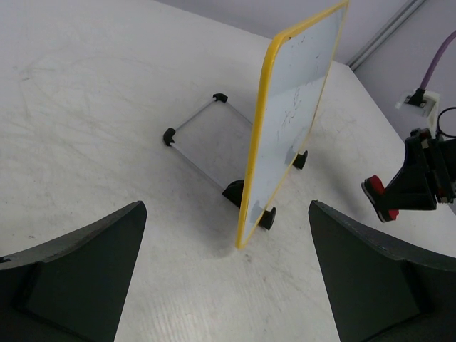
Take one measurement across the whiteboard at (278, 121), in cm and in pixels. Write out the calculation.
Actual size ≈ 21.0 cm
Opposite edges: (239, 247), (311, 18)
Size in pixels = √((311 - 239)² + (247 - 18)²) = 240 px
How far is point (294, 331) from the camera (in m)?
0.29
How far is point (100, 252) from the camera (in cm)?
9.9
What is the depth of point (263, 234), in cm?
34.6
